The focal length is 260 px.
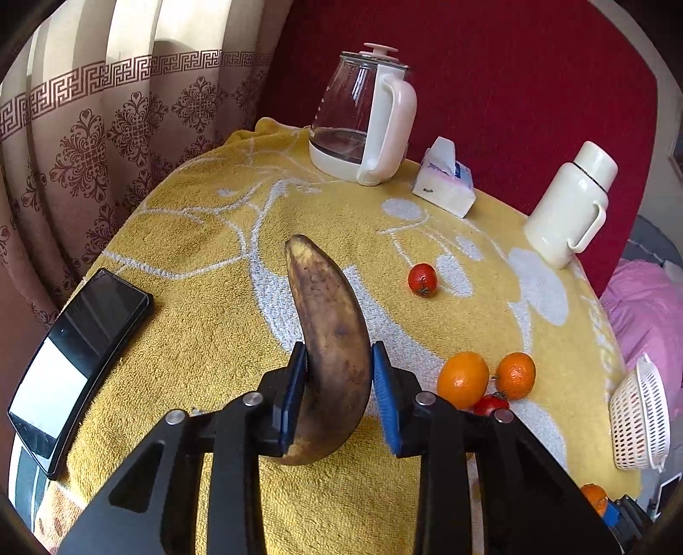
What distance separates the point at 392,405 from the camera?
0.074m

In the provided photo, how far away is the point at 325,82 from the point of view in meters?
0.745

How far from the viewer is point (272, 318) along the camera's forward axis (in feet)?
0.611

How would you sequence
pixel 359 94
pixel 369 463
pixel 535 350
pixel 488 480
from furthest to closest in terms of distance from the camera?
pixel 359 94 → pixel 535 350 → pixel 369 463 → pixel 488 480

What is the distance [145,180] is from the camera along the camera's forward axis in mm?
386

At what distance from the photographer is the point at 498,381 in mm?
174

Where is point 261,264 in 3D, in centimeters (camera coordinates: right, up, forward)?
(-6.5, 1.5, 21.3)

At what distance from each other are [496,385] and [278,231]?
0.783 feet

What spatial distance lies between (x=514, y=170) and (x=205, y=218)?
38.65 inches

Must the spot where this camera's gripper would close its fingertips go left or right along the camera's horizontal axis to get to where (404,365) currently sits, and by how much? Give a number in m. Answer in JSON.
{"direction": "right", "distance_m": 0.049}

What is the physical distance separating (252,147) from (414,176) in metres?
0.269

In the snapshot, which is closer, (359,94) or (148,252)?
(148,252)

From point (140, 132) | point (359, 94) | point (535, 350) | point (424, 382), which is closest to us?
point (424, 382)

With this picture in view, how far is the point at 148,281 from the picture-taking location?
0.175 meters

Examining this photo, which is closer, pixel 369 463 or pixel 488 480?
pixel 488 480

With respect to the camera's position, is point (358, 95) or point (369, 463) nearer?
point (369, 463)

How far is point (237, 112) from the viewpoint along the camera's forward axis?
2.118 ft

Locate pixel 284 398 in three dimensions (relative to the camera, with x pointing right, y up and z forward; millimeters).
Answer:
(-17, -36, 74)

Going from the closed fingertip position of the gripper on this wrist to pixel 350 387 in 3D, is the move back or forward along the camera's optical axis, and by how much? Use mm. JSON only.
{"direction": "back", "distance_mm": 29}

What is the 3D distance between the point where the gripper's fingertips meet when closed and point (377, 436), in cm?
6.8

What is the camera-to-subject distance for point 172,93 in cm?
39.8

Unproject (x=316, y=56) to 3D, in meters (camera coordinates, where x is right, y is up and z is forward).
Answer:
(-0.082, 0.812, 0.683)

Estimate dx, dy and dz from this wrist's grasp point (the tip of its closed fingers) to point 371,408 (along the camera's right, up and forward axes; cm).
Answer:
(2.1, -4.8, 2.6)

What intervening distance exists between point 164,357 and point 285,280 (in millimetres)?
112

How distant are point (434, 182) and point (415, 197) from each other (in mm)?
38

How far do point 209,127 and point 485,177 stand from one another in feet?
2.927

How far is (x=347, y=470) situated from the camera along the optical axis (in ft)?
0.410
